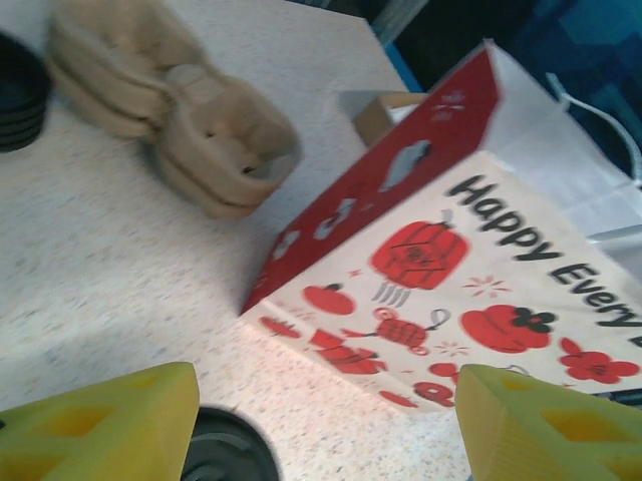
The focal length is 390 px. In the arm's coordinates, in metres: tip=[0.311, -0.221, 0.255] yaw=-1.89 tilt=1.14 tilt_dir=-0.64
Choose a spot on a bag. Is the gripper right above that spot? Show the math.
Bag: at (428, 266)
Going straight down, the gripper lands at: (128, 449)
Error right in the picture ≈ 0.103 m
Error up in the picture ≈ 0.087 m
Picture right, in the arm's axes = (cos(yaw), sin(yaw)) = (cos(-1.89), sin(-1.89)) = (-0.314, -0.949)
Picture up, in the arm's axes = (-sin(yaw), cos(yaw)) = (0.949, -0.314)
Move = error right × picture right + error up × picture up = 0.103 × (-0.314, -0.949) + 0.087 × (0.949, -0.314) = (0.050, -0.125) m
Target = tip + move = (0.311, -0.221) + (0.050, -0.125) = (0.361, -0.346) m
Distance to move = √(0.050² + (-0.125)²) = 0.135 m
Lined up (within 0.02 m)? 0.135 ≥ 0.02, so no
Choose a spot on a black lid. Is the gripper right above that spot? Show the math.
Black lid: at (228, 450)
Going straight down, the gripper lands at: (128, 449)
Error right in the picture ≈ 0.024 m
Error up in the picture ≈ -0.007 m
Picture right, in the arm's axes = (cos(yaw), sin(yaw)) = (cos(-1.89), sin(-1.89)) = (-0.314, -0.949)
Picture up, in the arm's axes = (-sin(yaw), cos(yaw)) = (0.949, -0.314)
Move = error right × picture right + error up × picture up = 0.024 × (-0.314, -0.949) + (-0.007) × (0.949, -0.314) = (-0.014, -0.021) m
Target = tip + move = (0.311, -0.221) + (-0.014, -0.021) = (0.297, -0.242) m
Distance to move = √((-0.014)² + (-0.021)²) = 0.025 m
Lined up (within 0.02 m)? 0.025 ≥ 0.02, so no
